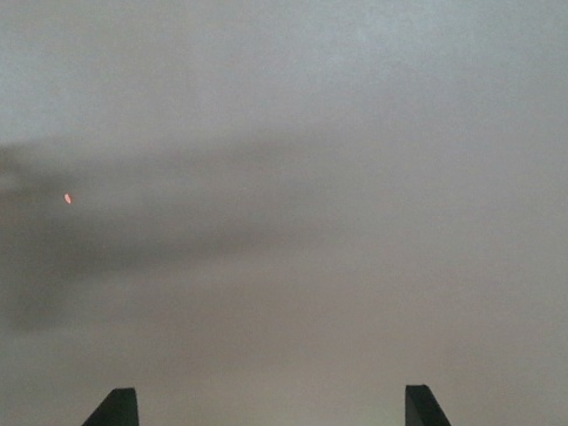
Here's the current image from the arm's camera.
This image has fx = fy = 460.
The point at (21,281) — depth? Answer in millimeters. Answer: 633
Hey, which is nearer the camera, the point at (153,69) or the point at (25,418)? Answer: point at (153,69)
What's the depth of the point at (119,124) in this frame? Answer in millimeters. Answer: 567
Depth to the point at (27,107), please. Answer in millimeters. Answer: 567
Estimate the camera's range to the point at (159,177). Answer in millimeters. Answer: 583
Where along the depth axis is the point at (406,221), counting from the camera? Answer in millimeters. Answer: 583
